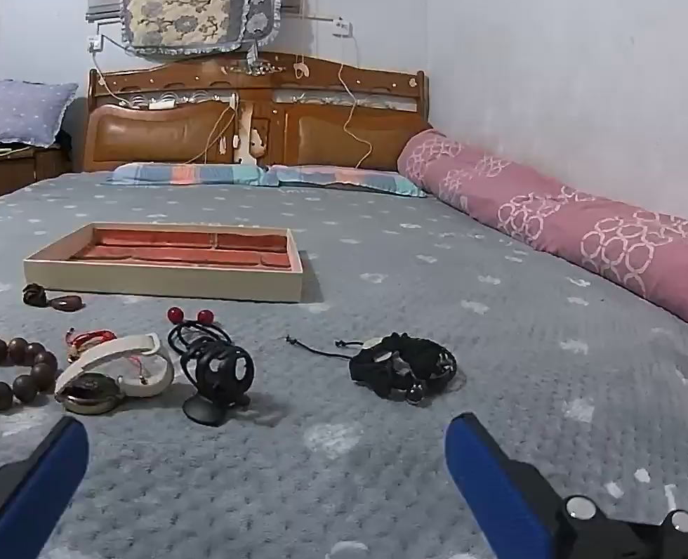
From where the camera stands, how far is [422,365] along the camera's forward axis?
0.313 meters

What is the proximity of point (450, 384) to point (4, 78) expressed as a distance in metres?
2.754

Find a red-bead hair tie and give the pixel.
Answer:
(193,323)

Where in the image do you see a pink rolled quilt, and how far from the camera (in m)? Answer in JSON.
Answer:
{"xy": [613, 243], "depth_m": 0.705}

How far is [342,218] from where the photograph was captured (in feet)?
3.547

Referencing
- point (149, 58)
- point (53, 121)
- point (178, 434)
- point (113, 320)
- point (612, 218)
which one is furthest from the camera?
point (149, 58)

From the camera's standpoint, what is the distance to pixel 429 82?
2170mm

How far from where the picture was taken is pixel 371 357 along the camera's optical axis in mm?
330

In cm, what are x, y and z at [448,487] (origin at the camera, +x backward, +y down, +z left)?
(-20.9, 10.9, -6.0)

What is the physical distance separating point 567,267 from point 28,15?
2819 millimetres

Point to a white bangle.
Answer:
(123, 370)

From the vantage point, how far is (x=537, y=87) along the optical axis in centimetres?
127.1

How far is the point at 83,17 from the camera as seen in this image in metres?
1.754

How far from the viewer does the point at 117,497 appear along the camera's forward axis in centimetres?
16.9

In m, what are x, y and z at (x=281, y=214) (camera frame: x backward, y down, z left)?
(-1.075, -0.164, 0.154)

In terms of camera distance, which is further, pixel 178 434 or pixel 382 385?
pixel 382 385

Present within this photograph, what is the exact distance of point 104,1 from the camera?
1717mm

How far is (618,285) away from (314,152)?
5.294ft

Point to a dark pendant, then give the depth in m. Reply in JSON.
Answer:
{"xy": [71, 303], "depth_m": 0.378}

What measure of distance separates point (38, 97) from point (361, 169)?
163.9cm

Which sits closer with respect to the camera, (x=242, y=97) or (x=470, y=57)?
(x=470, y=57)
